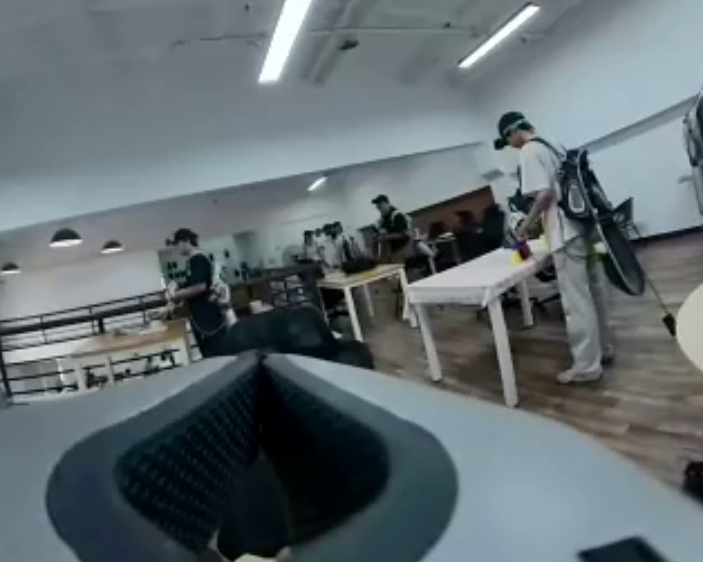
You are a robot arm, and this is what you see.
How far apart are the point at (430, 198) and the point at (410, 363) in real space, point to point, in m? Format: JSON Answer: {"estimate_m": 4.0}
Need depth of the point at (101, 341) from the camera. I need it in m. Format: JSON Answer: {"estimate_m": 3.0}
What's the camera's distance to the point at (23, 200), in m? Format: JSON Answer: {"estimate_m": 2.9}
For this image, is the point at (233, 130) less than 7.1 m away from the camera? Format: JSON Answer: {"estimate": true}
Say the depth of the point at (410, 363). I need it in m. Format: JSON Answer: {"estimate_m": 3.6}
